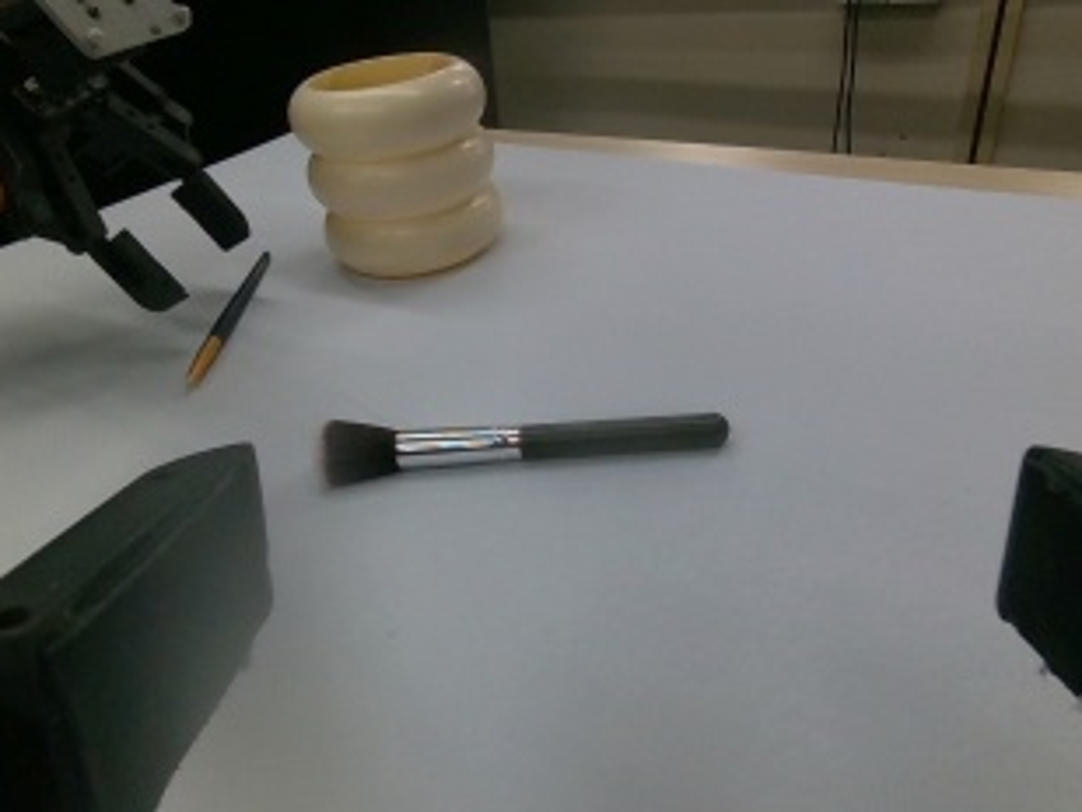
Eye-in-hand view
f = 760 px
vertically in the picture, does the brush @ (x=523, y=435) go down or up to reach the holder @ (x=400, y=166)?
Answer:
up
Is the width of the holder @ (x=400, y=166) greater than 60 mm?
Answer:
yes
